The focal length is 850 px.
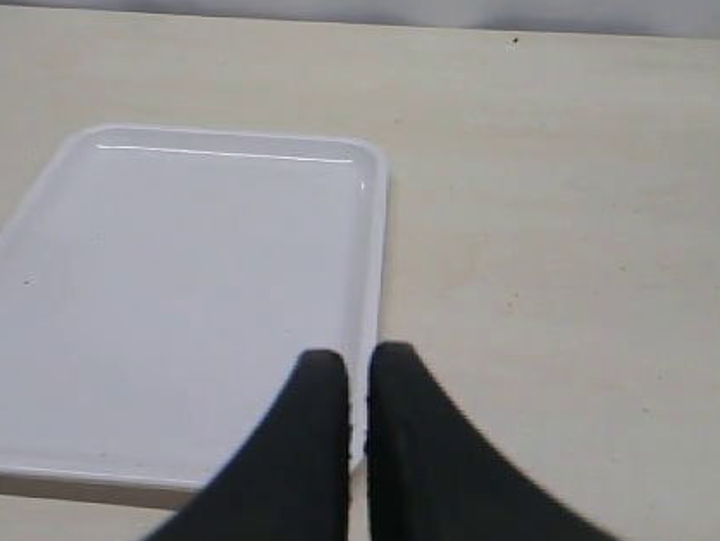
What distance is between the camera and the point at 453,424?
93mm

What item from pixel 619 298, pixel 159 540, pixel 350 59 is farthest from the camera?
pixel 350 59

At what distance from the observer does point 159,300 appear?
1.394 feet

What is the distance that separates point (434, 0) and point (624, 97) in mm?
189

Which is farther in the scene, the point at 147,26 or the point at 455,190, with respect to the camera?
the point at 147,26

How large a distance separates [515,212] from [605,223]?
0.051m

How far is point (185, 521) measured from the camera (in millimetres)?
73

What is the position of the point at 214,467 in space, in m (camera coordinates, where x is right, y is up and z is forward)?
(-0.059, -0.079, 0.347)

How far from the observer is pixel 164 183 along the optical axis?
509mm

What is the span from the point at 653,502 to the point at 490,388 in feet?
0.261

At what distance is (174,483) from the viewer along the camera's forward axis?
33.5 cm

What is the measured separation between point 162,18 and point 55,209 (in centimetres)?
30.4

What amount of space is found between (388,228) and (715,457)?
201mm

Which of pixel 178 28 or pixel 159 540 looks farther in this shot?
pixel 178 28

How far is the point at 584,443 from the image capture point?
1.215ft

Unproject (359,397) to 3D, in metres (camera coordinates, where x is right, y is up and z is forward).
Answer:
(0.000, -0.018, 0.120)

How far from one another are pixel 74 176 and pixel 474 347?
0.265 meters

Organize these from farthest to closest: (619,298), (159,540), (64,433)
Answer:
(619,298), (64,433), (159,540)

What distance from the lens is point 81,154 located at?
527 mm

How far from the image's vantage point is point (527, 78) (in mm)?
655

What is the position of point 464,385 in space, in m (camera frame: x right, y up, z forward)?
(0.047, -0.051, 0.391)

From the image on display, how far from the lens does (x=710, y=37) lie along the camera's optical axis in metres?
0.732

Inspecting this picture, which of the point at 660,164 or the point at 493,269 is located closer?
the point at 493,269
